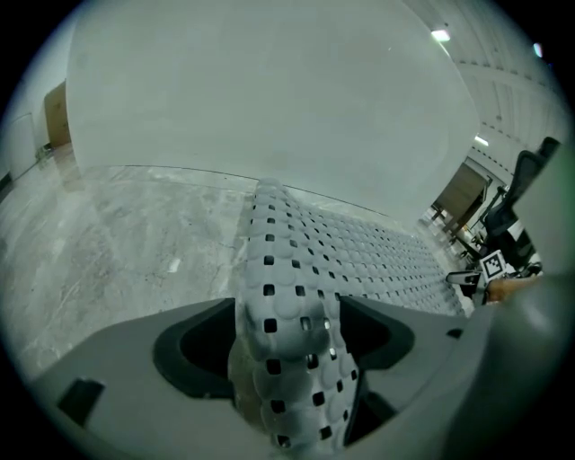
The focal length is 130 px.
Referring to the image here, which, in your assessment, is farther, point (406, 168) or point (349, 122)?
point (406, 168)

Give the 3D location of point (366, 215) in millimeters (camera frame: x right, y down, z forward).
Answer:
(247, -51, 393)

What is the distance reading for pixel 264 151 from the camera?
268 mm

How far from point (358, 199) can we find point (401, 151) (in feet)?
0.618

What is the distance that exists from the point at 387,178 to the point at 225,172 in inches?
17.67

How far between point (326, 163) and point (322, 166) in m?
0.013

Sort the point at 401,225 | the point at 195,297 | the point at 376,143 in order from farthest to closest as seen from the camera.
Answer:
the point at 401,225 > the point at 376,143 > the point at 195,297

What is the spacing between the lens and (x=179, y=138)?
0.210 m

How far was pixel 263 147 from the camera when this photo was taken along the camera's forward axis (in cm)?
26.1

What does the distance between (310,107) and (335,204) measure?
24.6cm

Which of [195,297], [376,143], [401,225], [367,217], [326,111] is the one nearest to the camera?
[195,297]

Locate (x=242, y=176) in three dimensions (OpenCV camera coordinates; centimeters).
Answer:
(-11.1, -13.2, 30.4)

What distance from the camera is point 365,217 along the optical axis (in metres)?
0.379

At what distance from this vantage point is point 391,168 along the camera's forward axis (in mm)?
313

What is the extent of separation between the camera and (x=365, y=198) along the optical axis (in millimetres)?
384

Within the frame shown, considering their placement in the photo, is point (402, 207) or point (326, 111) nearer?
point (326, 111)

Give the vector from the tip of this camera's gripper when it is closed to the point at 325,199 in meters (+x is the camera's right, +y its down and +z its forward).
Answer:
(0.097, -0.143, 0.254)

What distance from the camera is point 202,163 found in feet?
0.865

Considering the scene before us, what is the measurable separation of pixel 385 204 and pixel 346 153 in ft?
0.842

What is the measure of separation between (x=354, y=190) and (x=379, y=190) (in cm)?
9.3

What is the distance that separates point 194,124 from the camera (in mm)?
199

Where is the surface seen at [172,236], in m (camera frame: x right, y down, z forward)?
(-0.151, 0.007, 0.145)

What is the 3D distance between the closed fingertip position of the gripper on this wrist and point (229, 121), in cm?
31.3

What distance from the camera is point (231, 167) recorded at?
0.283m

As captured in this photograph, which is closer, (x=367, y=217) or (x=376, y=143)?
(x=376, y=143)

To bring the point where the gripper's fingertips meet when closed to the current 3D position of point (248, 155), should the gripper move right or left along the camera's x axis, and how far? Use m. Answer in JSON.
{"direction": "left", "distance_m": 0.096}
